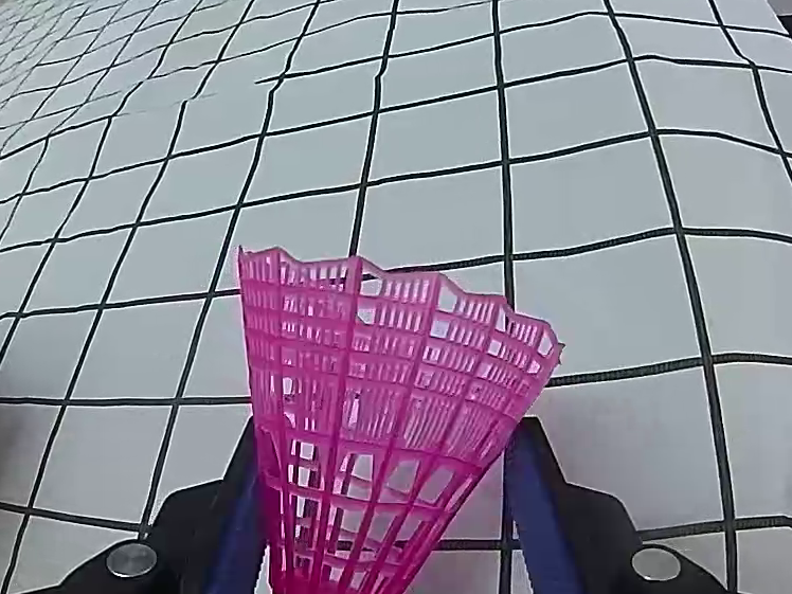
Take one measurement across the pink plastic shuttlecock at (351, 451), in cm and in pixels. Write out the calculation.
Physical size ≈ 4.2 cm
Edges: (257, 461), (508, 437)
Size in the image = √((508 − 257)² + (461 − 437)²) = 252 px
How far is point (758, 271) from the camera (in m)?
0.148
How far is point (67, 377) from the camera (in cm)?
19.8
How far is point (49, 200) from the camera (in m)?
0.274
